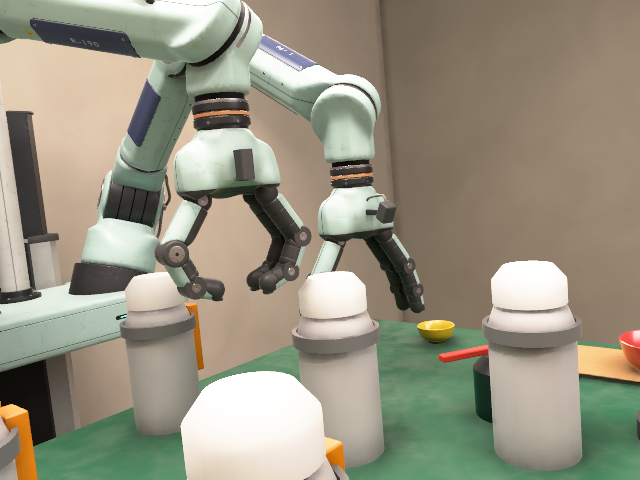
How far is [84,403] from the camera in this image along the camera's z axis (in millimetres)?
1760

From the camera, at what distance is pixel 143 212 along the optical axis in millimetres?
1215

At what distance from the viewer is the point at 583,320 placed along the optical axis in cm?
250.7

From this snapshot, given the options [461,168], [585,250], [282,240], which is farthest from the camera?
[461,168]

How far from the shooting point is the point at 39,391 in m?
1.274

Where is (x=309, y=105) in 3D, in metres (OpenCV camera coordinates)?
(-0.015, -0.188, 0.816)

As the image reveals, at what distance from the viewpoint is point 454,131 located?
2775 millimetres

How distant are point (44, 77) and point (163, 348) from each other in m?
1.244

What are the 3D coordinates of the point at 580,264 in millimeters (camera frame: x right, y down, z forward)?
(1109, 104, 2484)

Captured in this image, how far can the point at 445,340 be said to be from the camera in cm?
107.5

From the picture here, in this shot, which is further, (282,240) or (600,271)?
(600,271)

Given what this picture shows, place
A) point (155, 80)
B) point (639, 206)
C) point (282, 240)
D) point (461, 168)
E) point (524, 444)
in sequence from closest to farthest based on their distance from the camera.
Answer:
point (524, 444)
point (282, 240)
point (155, 80)
point (639, 206)
point (461, 168)

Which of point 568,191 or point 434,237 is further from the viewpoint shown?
point 434,237

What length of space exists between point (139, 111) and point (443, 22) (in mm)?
2058

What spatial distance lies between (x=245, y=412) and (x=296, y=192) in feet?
7.246

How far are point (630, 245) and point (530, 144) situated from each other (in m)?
0.586

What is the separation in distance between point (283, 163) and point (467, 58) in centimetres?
101.5

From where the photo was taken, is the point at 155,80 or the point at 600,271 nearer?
the point at 155,80

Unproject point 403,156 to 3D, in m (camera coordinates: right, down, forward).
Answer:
(0.426, -0.426, 2.973)

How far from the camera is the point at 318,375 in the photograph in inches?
24.81

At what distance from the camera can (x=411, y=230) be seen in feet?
9.848

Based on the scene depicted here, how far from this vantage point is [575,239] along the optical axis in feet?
8.147

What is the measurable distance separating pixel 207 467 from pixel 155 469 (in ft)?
1.427
